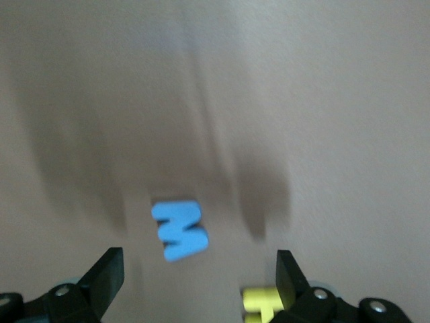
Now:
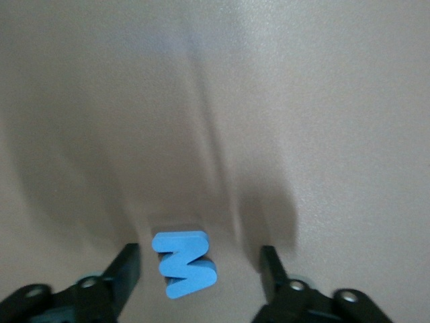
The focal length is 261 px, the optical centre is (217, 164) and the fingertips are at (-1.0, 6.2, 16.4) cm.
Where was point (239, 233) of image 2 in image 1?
[231, 204]
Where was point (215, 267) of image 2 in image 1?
[207, 234]
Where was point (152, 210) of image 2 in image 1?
[150, 183]
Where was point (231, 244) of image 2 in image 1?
[222, 213]
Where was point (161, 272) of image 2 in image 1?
[159, 238]
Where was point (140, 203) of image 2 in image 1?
[140, 176]
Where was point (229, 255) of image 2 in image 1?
[220, 223]
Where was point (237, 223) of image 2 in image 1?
[229, 196]
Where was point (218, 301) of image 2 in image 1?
[209, 264]
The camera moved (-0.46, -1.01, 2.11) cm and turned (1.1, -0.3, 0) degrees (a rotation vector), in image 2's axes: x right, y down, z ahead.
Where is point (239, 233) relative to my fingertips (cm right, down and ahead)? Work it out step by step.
Match in image 1: (231, 204)
Lens distortion: small
With the camera's turn undone = (231, 204) rotated by (-1.1, 0.3, 0) degrees = (232, 209)
Disparity in y = 209 − 233 = -24 px
Pixels from centre = 209 − 164 = 45 px
Depth = (focal length × move down − pixels from centre × move ahead) ÷ disparity = (261 × (-1.01) − 45 × 2.11) ÷ (-24) = (-263.61 − 94.95) ÷ (-24) = -358.56 ÷ (-24) = 14.9 cm
Right of the camera = (x − centre x) × depth ÷ focal length = (239 − 217) × 14.9 ÷ 261 = 1.3 cm
Down from the camera = (y − centre y) × depth ÷ focal length = (233 − 164) × 14.9 ÷ 261 = 3.9 cm
Offset = (right, down, depth) − fingertips = (1.3, 3.9, 14.9) − (-1.0, 6.2, 16.4) = (2.3, -2.3, -1.5) cm
Between the fingers? no
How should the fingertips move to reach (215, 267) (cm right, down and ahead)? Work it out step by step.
Match in image 1: (207, 234)
Lens distortion: small
With the camera's turn undone = (207, 234) rotated by (-1.1, 0.3, 0) degrees = (208, 239)
Disparity in y = 239 − 267 = -28 px
Pixels from centre = 239 − 164 = 75 px
Depth = (focal length × move down − pixels from centre × move ahead) ÷ disparity = (261 × (-1.01) − 75 × 2.11) ÷ (-28) = (-263.61 − 158.25) ÷ (-28) = -421.86 ÷ (-28) = 15.1 cm
Right of the camera = (x − centre x) × depth ÷ focal length = (215 − 217) × 15.1 ÷ 261 = -0.1 cm
Down from the camera = (y − centre y) × depth ÷ focal length = (267 − 164) × 15.1 ÷ 261 = 6.0 cm
Offset = (right, down, depth) − fingertips = (-0.1, 6.0, 15.1) − (-1.0, 6.2, 16.4) = (0.9, -0.2, -1.3) cm
Between the fingers? yes
